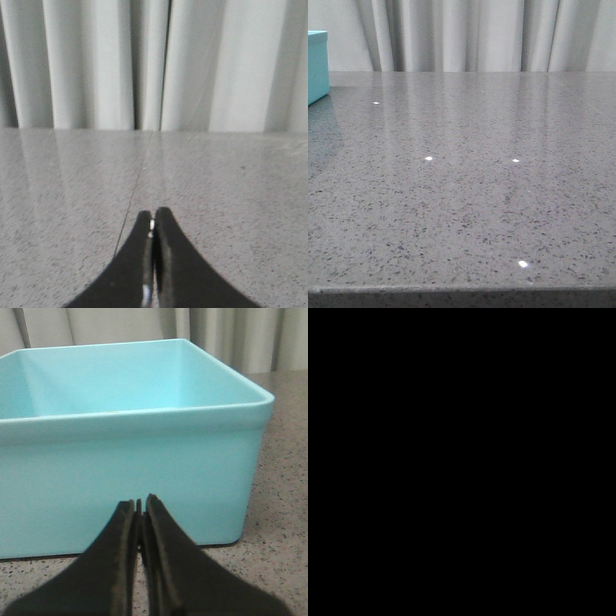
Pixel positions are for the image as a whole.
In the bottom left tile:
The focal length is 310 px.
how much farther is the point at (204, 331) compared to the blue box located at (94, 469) 482 mm
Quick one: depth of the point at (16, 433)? 162 mm
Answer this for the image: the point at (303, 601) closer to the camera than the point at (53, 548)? yep
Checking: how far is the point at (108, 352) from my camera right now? 440 mm
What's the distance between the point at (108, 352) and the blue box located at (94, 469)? 308 mm
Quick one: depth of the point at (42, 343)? 606 mm
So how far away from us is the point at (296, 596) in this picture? 184 mm
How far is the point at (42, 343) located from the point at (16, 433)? 516 mm
